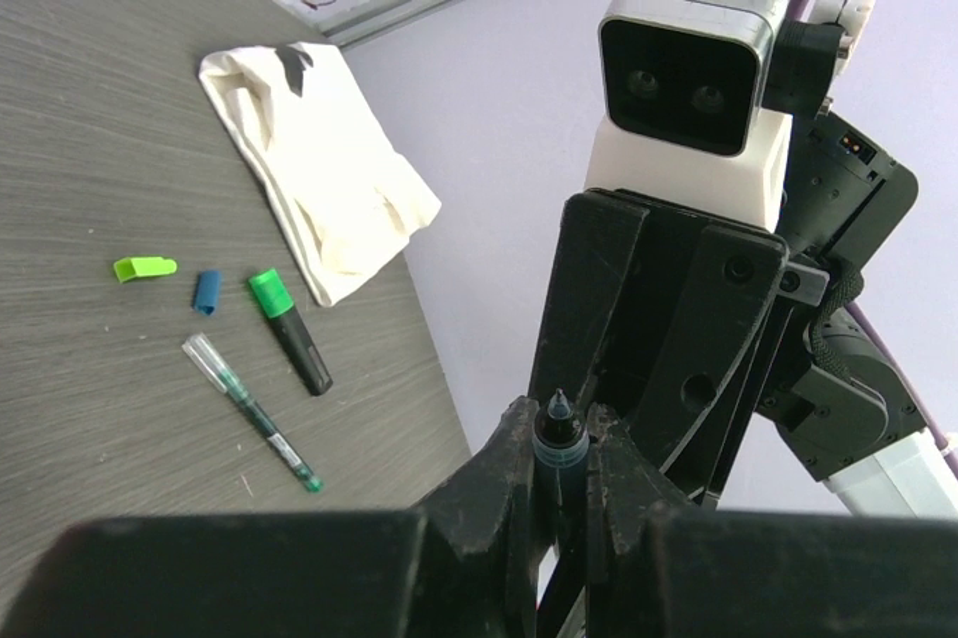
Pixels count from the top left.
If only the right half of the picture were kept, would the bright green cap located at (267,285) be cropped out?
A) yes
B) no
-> A
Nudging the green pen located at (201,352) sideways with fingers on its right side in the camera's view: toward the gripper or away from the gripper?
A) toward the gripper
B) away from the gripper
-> B
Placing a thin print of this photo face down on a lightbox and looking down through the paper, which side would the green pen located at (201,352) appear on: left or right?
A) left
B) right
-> B
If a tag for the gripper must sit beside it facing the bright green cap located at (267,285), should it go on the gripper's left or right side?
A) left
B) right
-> A
